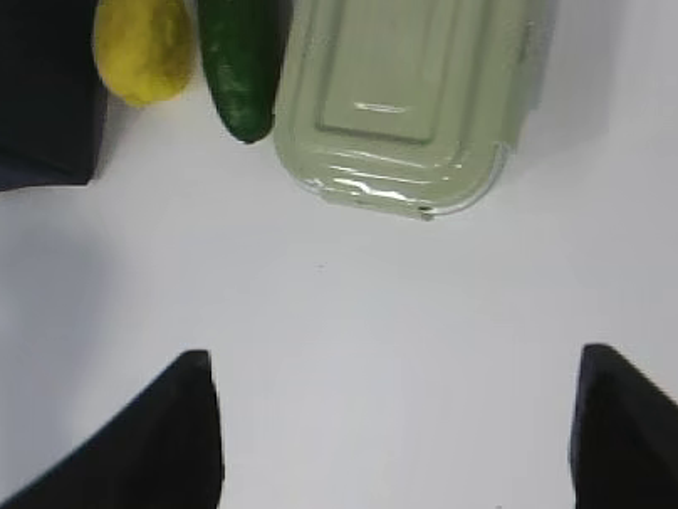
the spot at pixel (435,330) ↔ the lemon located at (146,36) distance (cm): 20
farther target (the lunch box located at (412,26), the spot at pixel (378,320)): spot at pixel (378,320)
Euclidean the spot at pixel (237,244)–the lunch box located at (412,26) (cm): 16
